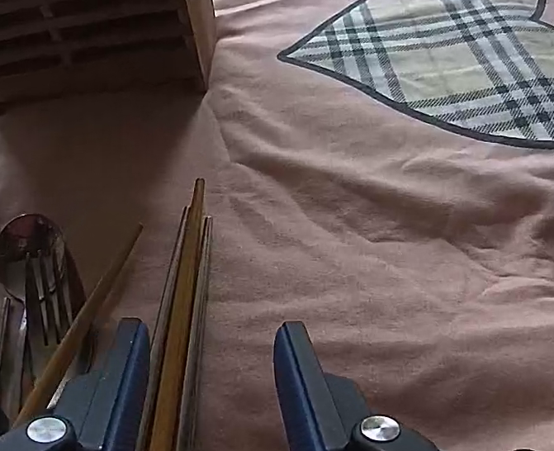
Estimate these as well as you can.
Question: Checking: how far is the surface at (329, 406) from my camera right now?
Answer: 8.9 centimeters

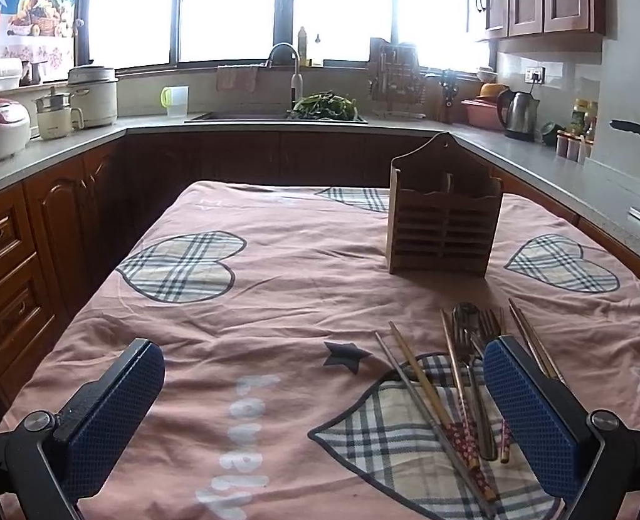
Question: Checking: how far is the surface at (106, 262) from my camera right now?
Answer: 145.5 centimeters

